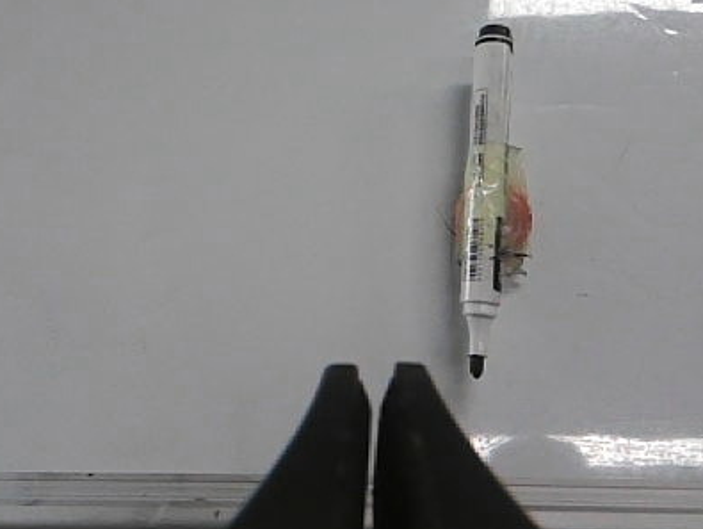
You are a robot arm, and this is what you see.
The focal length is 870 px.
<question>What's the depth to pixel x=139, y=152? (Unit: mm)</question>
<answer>about 362 millimetres</answer>
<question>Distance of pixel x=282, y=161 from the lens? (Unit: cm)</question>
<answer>about 35.9 centimetres</answer>
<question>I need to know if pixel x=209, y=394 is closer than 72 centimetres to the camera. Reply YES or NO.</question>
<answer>YES</answer>
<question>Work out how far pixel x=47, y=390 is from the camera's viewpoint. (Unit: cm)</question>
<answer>about 33.7 centimetres</answer>
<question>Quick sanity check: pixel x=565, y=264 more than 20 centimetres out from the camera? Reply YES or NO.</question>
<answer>YES</answer>
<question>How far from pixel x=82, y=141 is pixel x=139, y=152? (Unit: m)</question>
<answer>about 0.025 metres</answer>
